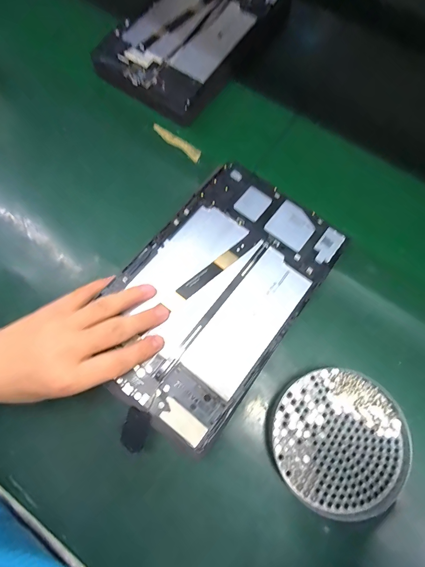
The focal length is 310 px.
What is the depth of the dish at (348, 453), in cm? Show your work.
Edges: (341, 368), (341, 521)
Physical size ≈ 13.5 cm
Size in the image = 521 - 368 = 153 px
Depth = focal length * physical size / size in the image = 310 * 13.5 / 153 = 27.4 cm
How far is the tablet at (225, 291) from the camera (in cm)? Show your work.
Edges: (292, 201), (124, 446)
Physical size ≈ 27.2 cm
Size in the image = sqrt((292 - 124)^2 + (446 - 201)^2) = 297 px
Depth = focal length * physical size / size in the image = 310 * 27.2 / 297 = 28.4 cm
